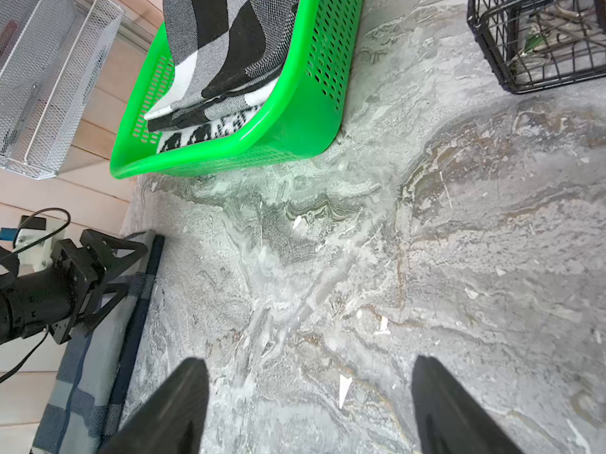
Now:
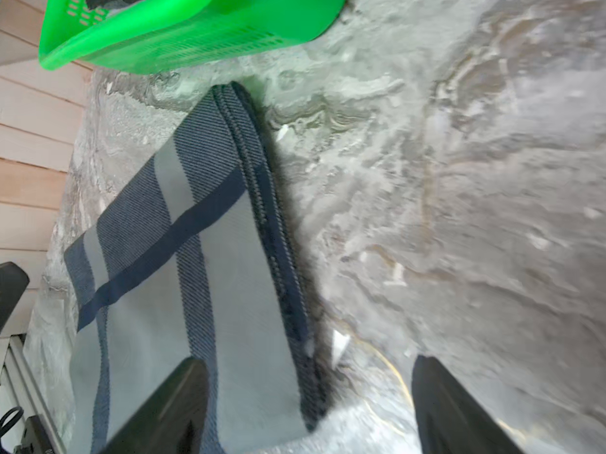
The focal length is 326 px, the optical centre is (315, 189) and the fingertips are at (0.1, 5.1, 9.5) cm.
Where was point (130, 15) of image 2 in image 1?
[195, 148]
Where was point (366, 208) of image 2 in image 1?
[359, 277]
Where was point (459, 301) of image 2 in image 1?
[426, 342]
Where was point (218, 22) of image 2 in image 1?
[253, 149]
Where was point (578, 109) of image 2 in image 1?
[486, 204]
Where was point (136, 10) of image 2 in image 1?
[200, 146]
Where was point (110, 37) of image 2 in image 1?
[177, 162]
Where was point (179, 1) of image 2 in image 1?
[236, 144]
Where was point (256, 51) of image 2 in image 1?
[276, 162]
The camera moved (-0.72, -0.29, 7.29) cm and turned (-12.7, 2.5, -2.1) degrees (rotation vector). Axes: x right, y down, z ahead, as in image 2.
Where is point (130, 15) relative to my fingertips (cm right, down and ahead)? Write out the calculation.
In image 1: (195, 148)
Lens distortion: small, but non-square pixels can throw off triangulation
Estimated depth: about 17.4 cm
Right of the camera: about -9.8 cm
Down from the camera: about -8.7 cm
From the fingertips = (right, down, depth) - fingertips = (-9.8, -8.7, 17.4) - (0.1, 5.1, 9.5) = (-9.9, -13.8, 7.9) cm
Between the fingers? no
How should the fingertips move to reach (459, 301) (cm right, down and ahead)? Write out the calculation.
In image 1: (426, 342)
Lens distortion: small
Without the rotation = (426, 342) rotated by (12.7, -2.5, 2.1) degrees = (399, 263)
Disparity in x = 399 - 459 = -60 px
Pixels from centre = 399 - 315 = 84 px
Depth = (focal length * move right - pixels from centre * move ahead) / disparity = (326 * (-0.72) - 84 * 7.29) / (-60) = (-234.72 - 612.36) / (-60) = -847.08 / (-60) = 14.1 cm
Right of the camera: about 6.2 cm
Down from the camera: about 4.5 cm
From the fingertips = (right, down, depth) - fingertips = (6.2, 4.5, 14.1) - (0.1, 5.1, 9.5) = (6.1, -0.6, 4.6) cm
Between the fingers? no
